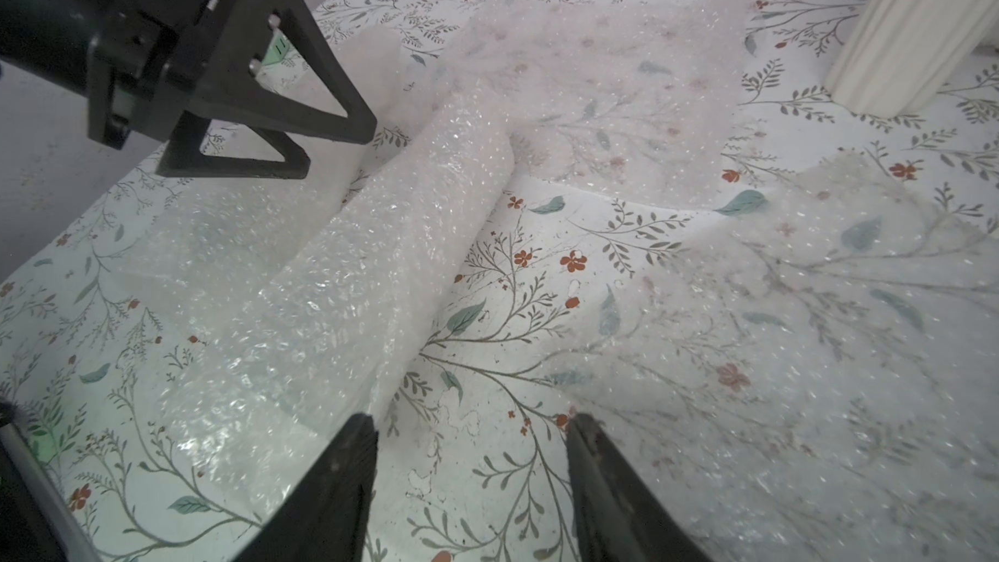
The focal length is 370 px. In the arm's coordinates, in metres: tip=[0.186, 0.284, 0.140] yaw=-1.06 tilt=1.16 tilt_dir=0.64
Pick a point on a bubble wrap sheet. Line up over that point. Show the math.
Bubble wrap sheet: pixel (612, 86)
Going straight down, the gripper lands at: (539, 493)
Offset right in the image ≈ 0.103 m
Offset up in the image ≈ 0.301 m
Image right, in the arm's axes = (cos(yaw), sin(yaw)) = (cos(-1.06), sin(-1.06)) = (0.489, -0.872)
Image up, in the arm's axes = (-sin(yaw), cos(yaw)) = (0.872, 0.489)
Move = offset right × image right + offset up × image up = 0.103 × (0.489, -0.872) + 0.301 × (0.872, 0.489) = (0.313, 0.057) m
New position = tip + move = (0.186, 0.284) + (0.313, 0.057) = (0.499, 0.341) m
Length of the move = √(0.313² + 0.057²) = 0.318 m
Lined up already (within 0.02 m)? 0.318 ≥ 0.02, so no
